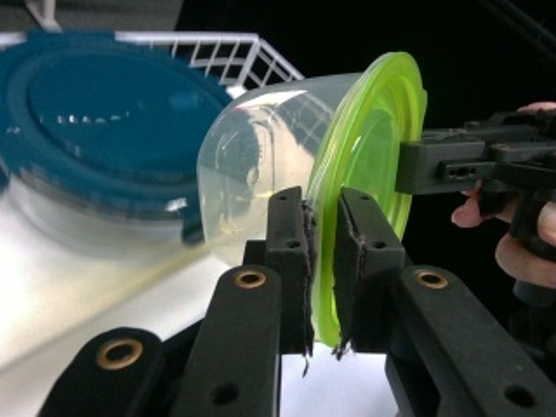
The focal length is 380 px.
Point x=291, y=23 lies at roughly 126 cm from the camera.
Looking through the camera, the dark blue clip lid at x=89, y=131 is about 20 cm away.
Looking at point x=249, y=197 and point x=195, y=25, the one further back is point x=195, y=25.
In terms of distance to the camera, between point x=228, y=240 and point x=376, y=42 the larger belongs to point x=376, y=42.
Point x=120, y=28 sits 172 cm from the camera.
The scene depth at point x=457, y=186 is 17 cm.
